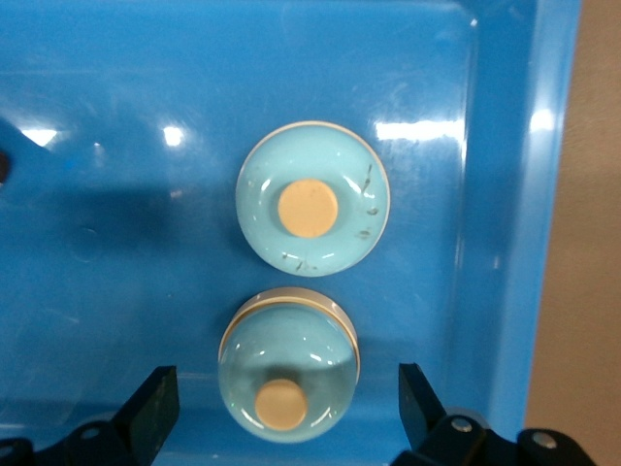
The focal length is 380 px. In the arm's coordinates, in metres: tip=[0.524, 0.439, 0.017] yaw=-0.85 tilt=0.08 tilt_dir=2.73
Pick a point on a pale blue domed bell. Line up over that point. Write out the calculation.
Pale blue domed bell: at (288, 365)
Spot straight below the gripper: (287, 371)
Gap right in the image ≈ 0.003 m
Gap up in the image ≈ 0.012 m
Image right, in the arm's axes = (cos(yaw), sin(yaw)) = (cos(-0.85), sin(-0.85)) = (0.660, -0.751)
Image up, in the arm's axes = (-sin(yaw), cos(yaw)) = (0.751, 0.660)
Move = gap right * image right + gap up * image up = 0.003 * (0.660, -0.751) + 0.012 * (0.751, 0.660) = (0.011, 0.006) m
Goal = tip + move = (0.524, 0.439) + (0.011, 0.006) = (0.535, 0.445) m
Distance to move = sqrt(0.011^2 + 0.006^2) = 0.013 m
Lined up before moving (within 0.02 m)? 0.013 < 0.02, so yes
